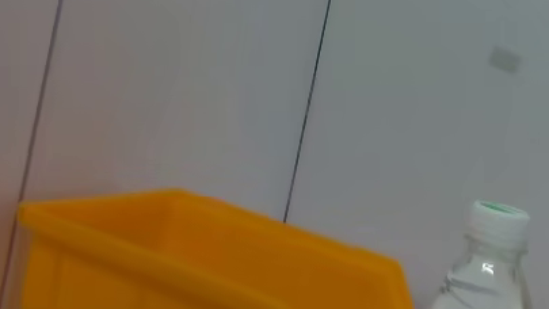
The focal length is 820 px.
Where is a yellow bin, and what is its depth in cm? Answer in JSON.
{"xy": [254, 305], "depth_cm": 39.5}
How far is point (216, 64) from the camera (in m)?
0.694
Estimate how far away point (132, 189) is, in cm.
61.3
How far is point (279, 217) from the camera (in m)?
0.879
